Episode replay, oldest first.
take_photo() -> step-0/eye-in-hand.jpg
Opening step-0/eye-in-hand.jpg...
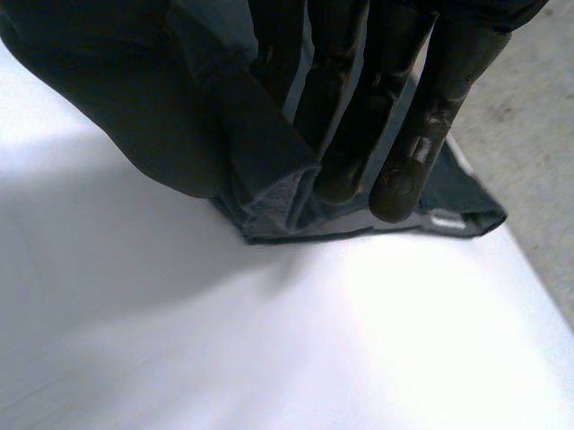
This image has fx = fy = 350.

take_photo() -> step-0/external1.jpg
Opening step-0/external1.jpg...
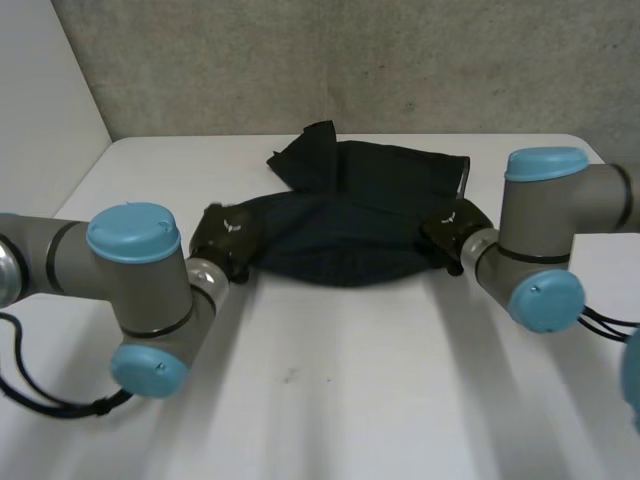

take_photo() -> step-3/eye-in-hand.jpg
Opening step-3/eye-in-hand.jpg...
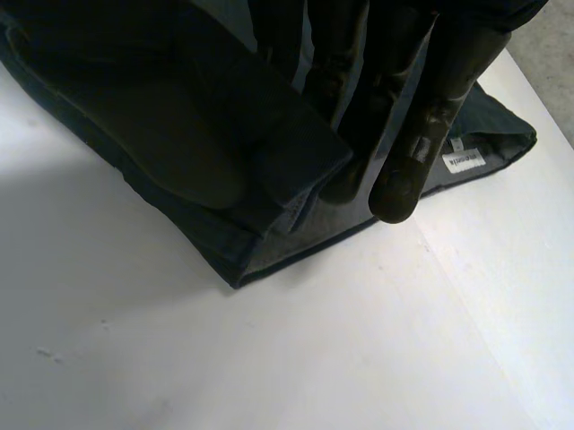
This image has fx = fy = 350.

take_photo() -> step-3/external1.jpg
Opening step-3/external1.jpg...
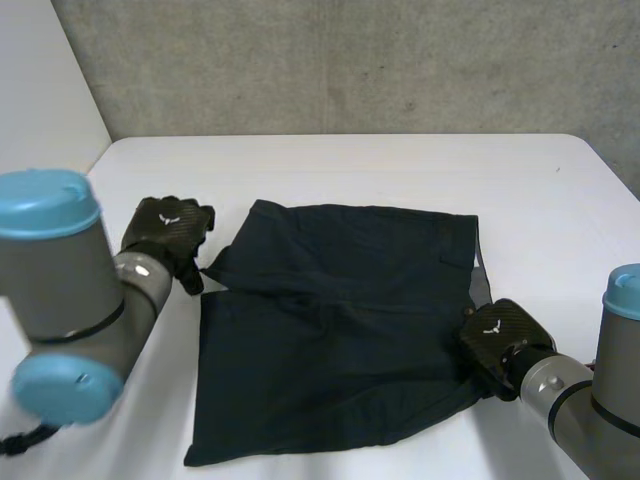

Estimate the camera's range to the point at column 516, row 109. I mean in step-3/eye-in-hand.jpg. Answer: Depth: 528 mm.
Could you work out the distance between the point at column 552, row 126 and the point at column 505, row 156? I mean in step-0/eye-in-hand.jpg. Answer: Straight line: 63 mm.
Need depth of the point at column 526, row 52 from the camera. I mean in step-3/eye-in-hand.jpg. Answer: The depth is 594 mm.
